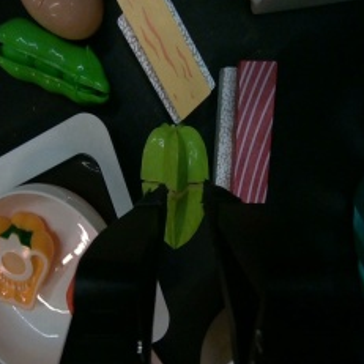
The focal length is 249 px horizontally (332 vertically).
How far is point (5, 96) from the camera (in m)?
0.203
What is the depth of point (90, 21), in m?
0.172
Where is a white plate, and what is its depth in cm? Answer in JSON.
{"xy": [68, 230], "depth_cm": 18.2}
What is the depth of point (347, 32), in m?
0.187
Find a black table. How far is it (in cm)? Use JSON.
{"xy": [317, 90], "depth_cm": 19.4}
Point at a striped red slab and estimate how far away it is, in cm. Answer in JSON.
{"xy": [248, 131], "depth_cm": 17.6}
